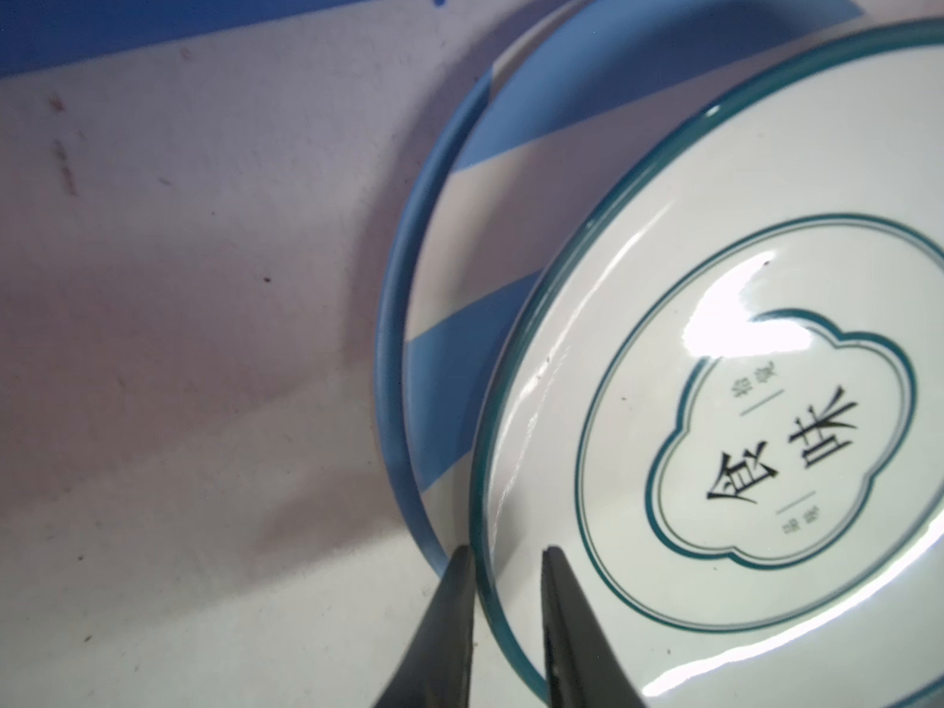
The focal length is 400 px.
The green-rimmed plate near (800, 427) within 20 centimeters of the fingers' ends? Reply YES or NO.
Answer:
YES
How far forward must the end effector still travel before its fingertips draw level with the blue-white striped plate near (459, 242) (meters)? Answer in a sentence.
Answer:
Ignoring sideways offset, the blue-white striped plate near (459, 242) is ahead of the fingertips along the gripper's pointing direction by 0.036 meters.
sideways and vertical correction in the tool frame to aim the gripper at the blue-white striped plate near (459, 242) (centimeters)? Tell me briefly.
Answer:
Go 1.0 centimeters to the left and 6.5 centimeters up.
